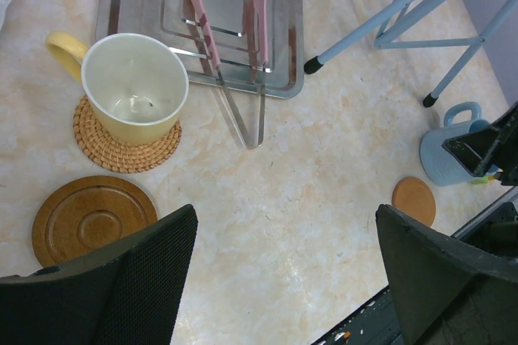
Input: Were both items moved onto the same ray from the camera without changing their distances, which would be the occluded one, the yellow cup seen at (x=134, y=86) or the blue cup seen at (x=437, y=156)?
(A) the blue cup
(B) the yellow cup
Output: A
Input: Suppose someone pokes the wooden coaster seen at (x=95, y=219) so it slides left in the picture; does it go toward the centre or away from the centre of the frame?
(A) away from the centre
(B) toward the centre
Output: A
